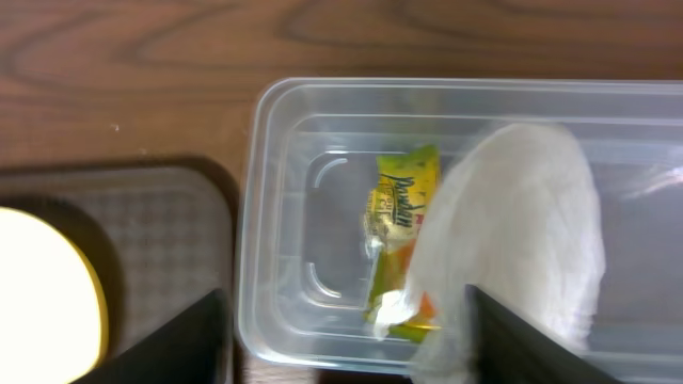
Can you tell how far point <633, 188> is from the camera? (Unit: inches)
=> 10
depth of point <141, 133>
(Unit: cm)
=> 28
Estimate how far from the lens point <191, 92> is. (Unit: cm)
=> 28
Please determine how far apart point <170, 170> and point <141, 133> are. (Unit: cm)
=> 4
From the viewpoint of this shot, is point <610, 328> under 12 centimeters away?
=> no
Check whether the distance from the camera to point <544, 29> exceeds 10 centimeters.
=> yes
